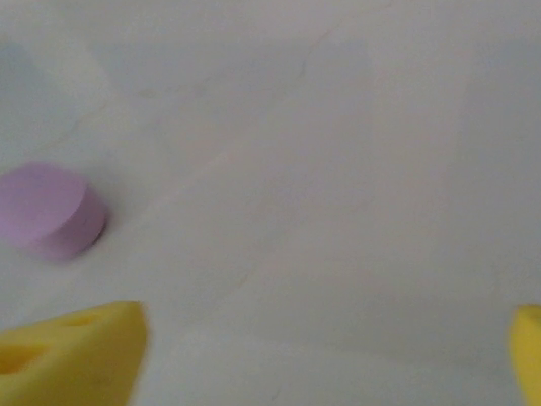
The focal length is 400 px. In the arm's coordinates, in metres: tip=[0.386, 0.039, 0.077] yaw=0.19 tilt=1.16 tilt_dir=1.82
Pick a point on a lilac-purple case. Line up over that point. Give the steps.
Lilac-purple case: at (53, 216)
Going straight down, the gripper lands at: (347, 385)
Offset right in the picture ≈ -0.126 m
Offset up in the picture ≈ 0.064 m
Picture right, in the arm's axes = (cos(yaw), sin(yaw)) = (cos(0.19), sin(0.19)) = (0.982, 0.189)
Picture up, in the arm's axes = (-sin(yaw), cos(yaw)) = (-0.189, 0.982)
Move = offset right * picture right + offset up * picture up = -0.126 * (0.982, 0.189) + 0.064 * (-0.189, 0.982) = (-0.136, 0.039) m
Target = tip + move = (0.386, 0.039) + (-0.136, 0.039) = (0.250, 0.078) m
Length of the move = sqrt((-0.136)^2 + 0.039^2) = 0.141 m
Already lined up (within 0.02 m)? 0.141 >= 0.02, so no
